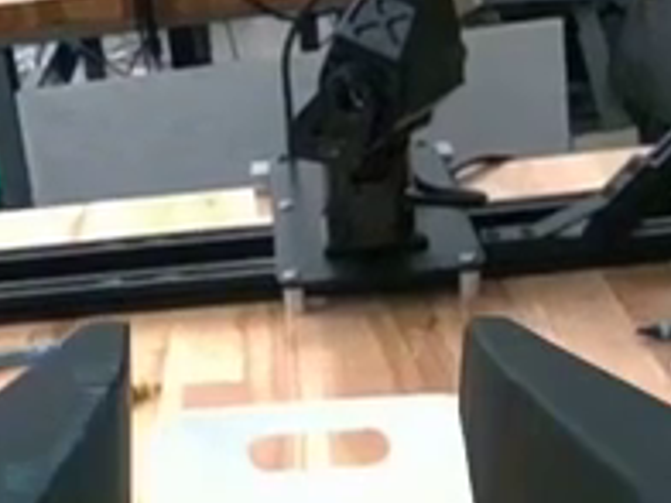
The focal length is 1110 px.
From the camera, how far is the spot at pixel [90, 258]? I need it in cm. Maybe 74.1 centimetres.
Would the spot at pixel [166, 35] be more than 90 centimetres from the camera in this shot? Yes
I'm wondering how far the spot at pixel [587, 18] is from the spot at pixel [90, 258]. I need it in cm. Around 127.6 centimetres, point to point.
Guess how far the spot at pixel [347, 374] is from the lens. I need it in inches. 24.7 inches from the camera.
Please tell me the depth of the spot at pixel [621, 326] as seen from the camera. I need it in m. The camera is 0.648 metres from the spot at pixel [621, 326].
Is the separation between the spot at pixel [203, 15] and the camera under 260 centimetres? Yes
